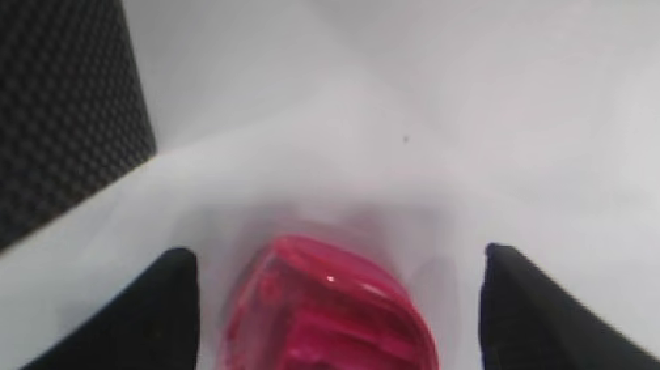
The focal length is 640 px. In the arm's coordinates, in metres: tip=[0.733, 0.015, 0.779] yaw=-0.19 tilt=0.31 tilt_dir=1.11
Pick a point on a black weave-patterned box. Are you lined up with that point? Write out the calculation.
Black weave-patterned box: at (15, 41)
Going straight down, the gripper lands at: (341, 293)
Offset right in the picture: about -0.041 m
Offset up in the picture: about 0.043 m
Picture right, in the arm's axes = (cos(yaw), sin(yaw)) = (cos(-0.19), sin(-0.19)) = (0.982, -0.189)
Picture up, in the arm's axes = (-sin(yaw), cos(yaw)) = (0.189, 0.982)
Move = offset right * picture right + offset up * picture up = -0.041 * (0.982, -0.189) + 0.043 * (0.189, 0.982) = (-0.032, 0.050) m
New position = tip + move = (0.733, 0.015) + (-0.032, 0.050) = (0.701, 0.065) m
Distance to move = sqrt((-0.032)^2 + 0.050^2) = 0.059 m
Lined up (within 0.02 m)? 0.059 >= 0.02, so no
